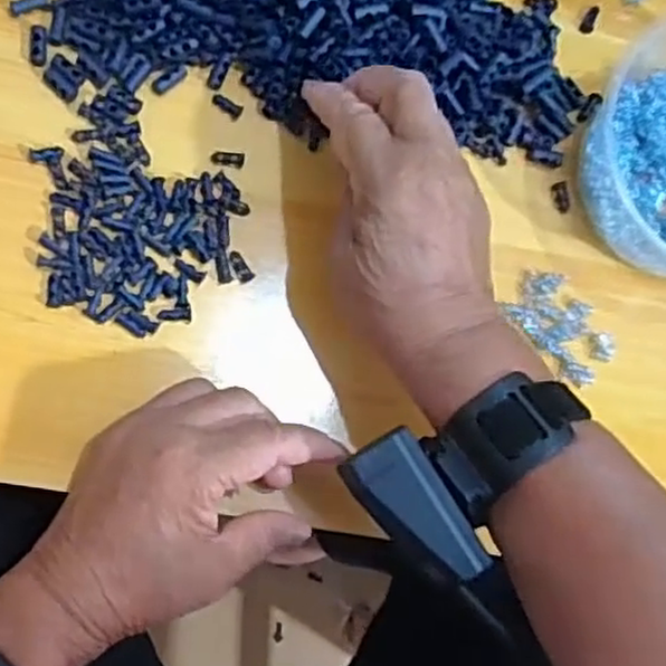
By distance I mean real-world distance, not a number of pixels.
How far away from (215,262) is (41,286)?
87mm

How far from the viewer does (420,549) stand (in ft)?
1.122

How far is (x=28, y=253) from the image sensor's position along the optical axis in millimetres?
373

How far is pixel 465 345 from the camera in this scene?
0.350 m

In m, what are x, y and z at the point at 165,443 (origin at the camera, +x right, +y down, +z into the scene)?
(-0.074, 0.048, 0.338)

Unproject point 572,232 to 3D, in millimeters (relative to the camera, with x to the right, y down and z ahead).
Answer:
(124, -52, 455)

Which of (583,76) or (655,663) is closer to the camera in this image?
(655,663)

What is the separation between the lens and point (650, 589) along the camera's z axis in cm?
30.8

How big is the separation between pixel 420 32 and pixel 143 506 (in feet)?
0.907

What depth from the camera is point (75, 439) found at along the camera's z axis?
14.57 inches

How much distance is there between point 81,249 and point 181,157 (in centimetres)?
7.1

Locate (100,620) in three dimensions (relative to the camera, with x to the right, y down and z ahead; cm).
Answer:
(-9.5, 11.7, 30.6)

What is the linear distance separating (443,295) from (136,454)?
150mm

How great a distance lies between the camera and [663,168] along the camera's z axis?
1.553 ft

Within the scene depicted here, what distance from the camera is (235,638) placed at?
0.844 metres

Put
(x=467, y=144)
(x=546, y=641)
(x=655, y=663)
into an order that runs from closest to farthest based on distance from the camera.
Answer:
1. (x=655, y=663)
2. (x=546, y=641)
3. (x=467, y=144)

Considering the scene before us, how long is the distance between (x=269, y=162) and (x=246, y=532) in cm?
18.9

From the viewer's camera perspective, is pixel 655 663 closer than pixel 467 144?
Yes

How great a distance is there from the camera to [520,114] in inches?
18.07

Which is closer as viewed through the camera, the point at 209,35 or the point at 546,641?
the point at 546,641

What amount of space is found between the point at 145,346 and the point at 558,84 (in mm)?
266

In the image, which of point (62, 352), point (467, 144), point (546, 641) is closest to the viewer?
point (546, 641)

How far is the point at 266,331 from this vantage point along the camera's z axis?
397mm
